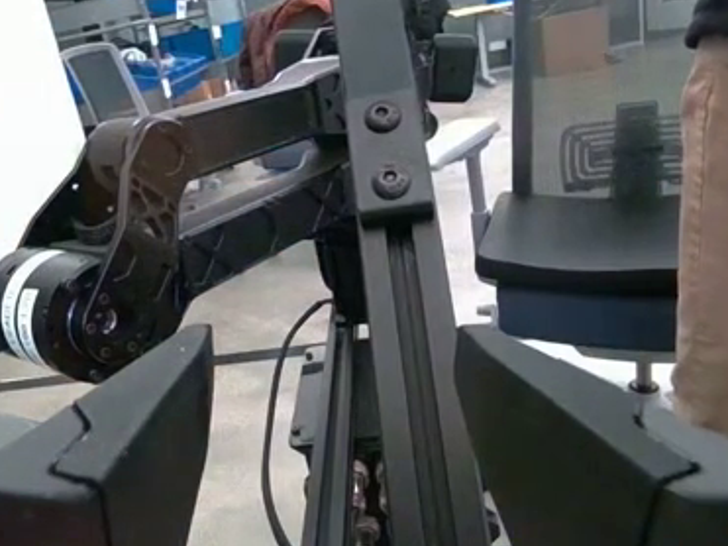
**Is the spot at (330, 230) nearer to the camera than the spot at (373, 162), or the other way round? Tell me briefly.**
The spot at (373, 162), I think.

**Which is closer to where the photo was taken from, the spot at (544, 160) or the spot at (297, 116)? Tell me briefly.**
The spot at (297, 116) is closer to the camera.

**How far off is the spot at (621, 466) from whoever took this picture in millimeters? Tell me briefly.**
That's 69 mm.

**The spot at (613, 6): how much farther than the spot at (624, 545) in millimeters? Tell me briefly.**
1170 mm, approximately.

